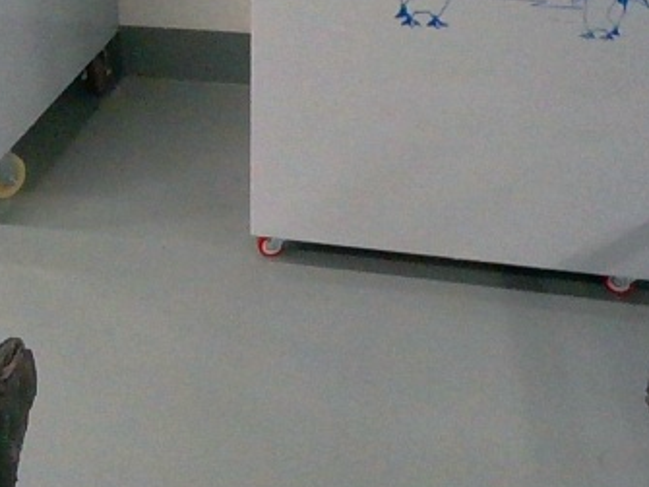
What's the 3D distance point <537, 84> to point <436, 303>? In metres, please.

About 0.280 m.

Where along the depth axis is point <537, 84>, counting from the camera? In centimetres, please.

Estimated at 78.1 cm.

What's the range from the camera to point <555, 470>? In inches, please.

It's 29.6 in away.

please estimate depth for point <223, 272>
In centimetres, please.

Maybe 94.3 cm.

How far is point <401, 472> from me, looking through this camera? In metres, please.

It's roughly 0.737 m from the lens.

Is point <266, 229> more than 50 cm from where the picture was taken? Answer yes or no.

Yes.

